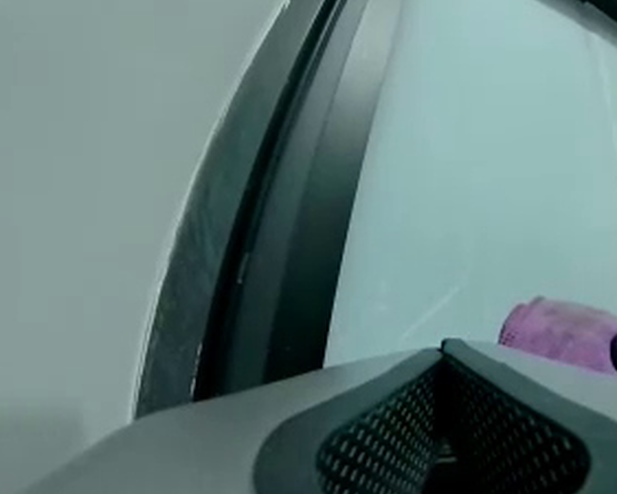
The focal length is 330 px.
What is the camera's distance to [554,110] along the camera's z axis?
1.095 ft

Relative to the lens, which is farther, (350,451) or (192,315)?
(192,315)

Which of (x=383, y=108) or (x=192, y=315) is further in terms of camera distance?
(x=383, y=108)

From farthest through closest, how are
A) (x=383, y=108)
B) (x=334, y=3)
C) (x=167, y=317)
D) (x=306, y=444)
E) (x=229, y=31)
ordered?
(x=383, y=108), (x=334, y=3), (x=229, y=31), (x=167, y=317), (x=306, y=444)

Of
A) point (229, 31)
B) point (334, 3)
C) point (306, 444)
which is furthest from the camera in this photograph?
point (334, 3)

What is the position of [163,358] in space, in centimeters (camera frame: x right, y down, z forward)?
(-8.2, 6.2, 19.2)

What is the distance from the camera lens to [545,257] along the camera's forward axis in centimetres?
30.2

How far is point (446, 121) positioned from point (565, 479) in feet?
1.139

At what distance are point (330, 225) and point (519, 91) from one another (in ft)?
1.089

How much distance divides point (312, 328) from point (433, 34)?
37.2 cm

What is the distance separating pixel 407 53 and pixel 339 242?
0.265m

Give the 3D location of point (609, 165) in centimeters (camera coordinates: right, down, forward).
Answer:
(41.4, -10.5, 32.4)

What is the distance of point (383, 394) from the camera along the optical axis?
8.4cm

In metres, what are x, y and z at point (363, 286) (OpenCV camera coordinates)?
(0.047, 0.035, 0.294)

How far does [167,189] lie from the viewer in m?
0.205

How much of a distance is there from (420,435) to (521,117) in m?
0.392

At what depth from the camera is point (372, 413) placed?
0.258 feet

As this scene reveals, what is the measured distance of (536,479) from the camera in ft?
0.201

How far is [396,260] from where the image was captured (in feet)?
0.978

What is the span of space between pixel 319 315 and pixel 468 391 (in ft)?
0.427

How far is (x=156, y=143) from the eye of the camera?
20.8 cm

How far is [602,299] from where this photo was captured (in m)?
0.295

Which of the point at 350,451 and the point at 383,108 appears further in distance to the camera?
the point at 383,108
